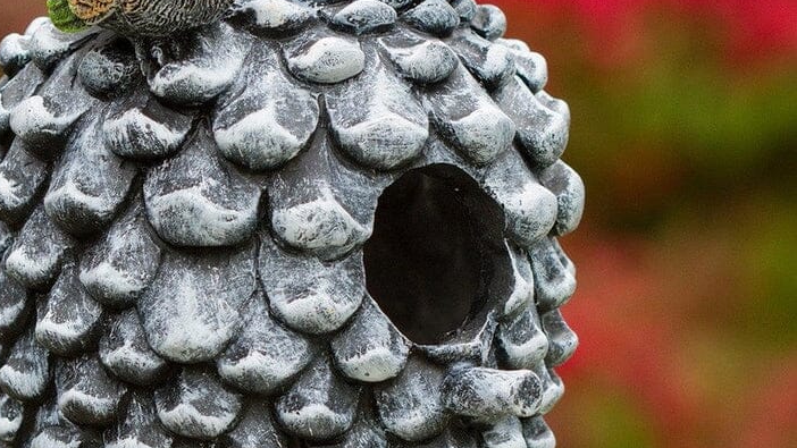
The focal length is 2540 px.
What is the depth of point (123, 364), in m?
0.587
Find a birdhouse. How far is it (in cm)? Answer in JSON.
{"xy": [269, 320], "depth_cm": 58.2}
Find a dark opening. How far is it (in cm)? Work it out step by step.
Pixel: (434, 253)
Endpoints: (425, 344), (443, 165)
Span in the image = √((443 − 425)² + (344 − 165)²) = 180 px
Real span ≈ 4.6 cm
Depth = focal length × real span ÷ span in the image = 2540 × 4.6 ÷ 180 = 64.9 cm
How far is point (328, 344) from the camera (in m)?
0.587
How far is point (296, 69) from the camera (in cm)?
58.7
